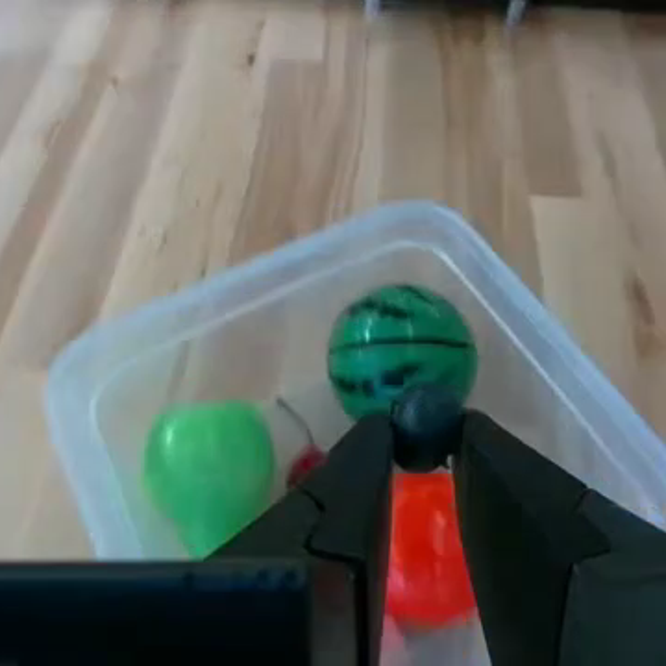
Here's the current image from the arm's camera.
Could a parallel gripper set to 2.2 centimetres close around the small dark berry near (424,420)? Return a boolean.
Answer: True
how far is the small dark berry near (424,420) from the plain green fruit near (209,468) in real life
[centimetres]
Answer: Around 13 centimetres
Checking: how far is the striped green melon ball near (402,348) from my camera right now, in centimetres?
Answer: Around 22 centimetres
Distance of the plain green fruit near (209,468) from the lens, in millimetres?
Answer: Around 207 millimetres
